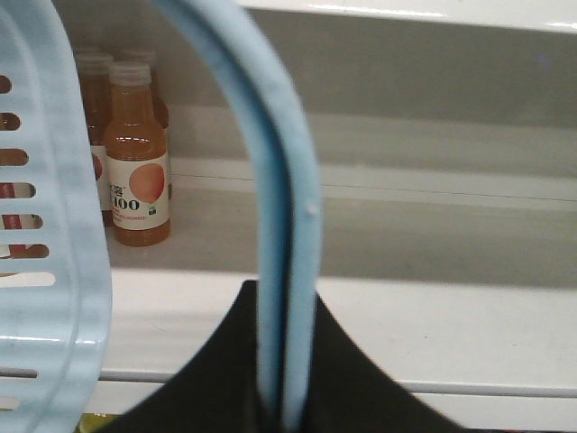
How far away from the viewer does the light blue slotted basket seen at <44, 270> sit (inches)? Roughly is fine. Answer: 9
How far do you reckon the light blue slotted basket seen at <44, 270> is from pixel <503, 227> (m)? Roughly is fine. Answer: 0.56
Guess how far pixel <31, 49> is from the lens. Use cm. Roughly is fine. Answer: 21
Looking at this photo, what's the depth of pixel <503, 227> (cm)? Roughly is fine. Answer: 59
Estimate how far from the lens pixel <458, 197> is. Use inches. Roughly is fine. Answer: 26
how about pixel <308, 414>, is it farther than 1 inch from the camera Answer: yes
